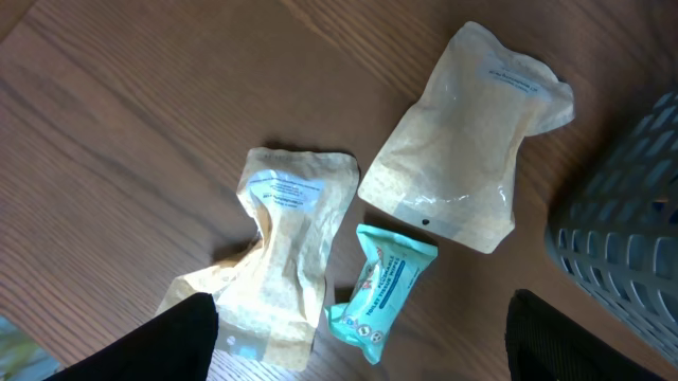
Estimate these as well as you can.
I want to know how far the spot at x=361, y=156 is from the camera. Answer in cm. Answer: about 36.9 cm
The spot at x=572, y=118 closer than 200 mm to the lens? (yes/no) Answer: no
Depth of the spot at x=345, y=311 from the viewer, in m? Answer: about 0.329 m
